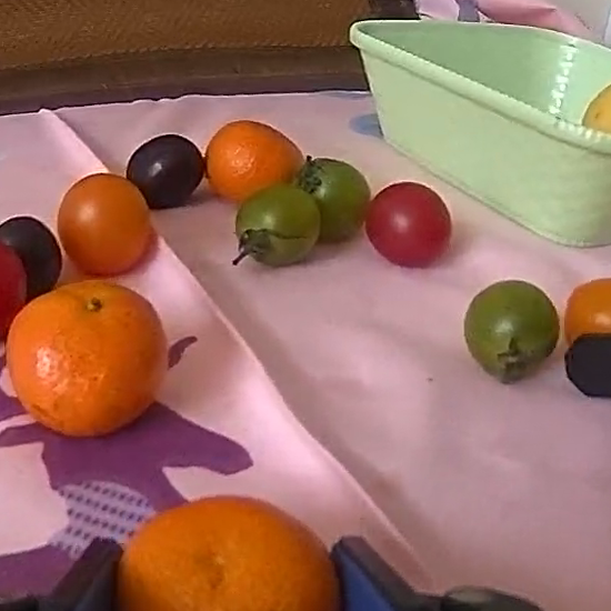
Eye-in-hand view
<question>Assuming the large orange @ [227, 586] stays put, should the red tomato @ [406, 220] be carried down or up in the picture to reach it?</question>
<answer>down</answer>
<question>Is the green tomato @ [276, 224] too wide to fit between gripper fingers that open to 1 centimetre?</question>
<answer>yep</answer>
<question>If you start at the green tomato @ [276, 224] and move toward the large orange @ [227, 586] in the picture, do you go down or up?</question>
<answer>down</answer>
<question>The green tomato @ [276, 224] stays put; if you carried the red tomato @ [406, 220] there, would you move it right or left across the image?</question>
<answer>left</answer>
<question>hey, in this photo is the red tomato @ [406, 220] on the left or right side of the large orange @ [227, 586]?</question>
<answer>right</answer>
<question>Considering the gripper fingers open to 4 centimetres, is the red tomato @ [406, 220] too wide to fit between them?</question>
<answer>nope</answer>
